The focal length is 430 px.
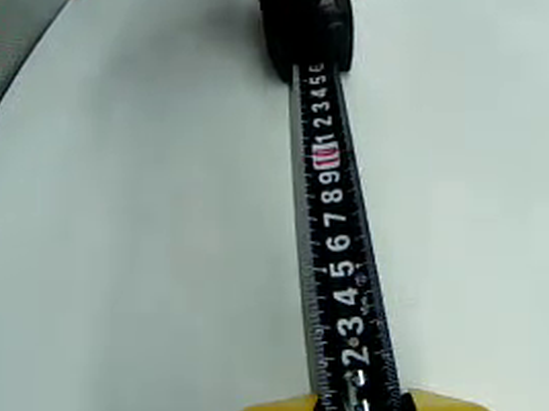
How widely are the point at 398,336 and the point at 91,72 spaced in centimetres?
26.2

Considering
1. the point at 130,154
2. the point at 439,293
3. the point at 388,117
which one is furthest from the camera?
the point at 130,154

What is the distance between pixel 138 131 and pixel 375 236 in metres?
0.139

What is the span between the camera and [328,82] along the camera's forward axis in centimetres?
19.2

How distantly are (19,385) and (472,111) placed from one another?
0.784ft

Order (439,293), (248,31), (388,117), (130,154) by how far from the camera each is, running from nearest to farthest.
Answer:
1. (439,293)
2. (388,117)
3. (130,154)
4. (248,31)

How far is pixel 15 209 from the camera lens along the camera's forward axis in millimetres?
216

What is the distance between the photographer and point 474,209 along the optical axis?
15.5cm

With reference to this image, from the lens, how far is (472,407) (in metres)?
0.087

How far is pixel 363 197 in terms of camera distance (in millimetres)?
155

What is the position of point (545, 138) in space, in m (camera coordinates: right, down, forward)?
(0.120, -0.030, 0.165)

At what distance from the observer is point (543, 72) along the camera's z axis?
0.189 m

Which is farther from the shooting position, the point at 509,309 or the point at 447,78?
the point at 447,78

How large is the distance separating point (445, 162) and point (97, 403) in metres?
0.170

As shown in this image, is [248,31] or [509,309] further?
[248,31]

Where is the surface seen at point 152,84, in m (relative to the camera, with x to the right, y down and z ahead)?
(-0.075, -0.071, 0.248)

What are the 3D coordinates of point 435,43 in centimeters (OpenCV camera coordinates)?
(8.7, -9.0, 21.7)

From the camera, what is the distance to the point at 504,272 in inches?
5.41

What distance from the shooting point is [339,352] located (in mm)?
124

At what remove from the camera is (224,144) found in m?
0.204

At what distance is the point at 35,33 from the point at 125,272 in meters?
0.338

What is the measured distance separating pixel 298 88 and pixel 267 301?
98 mm
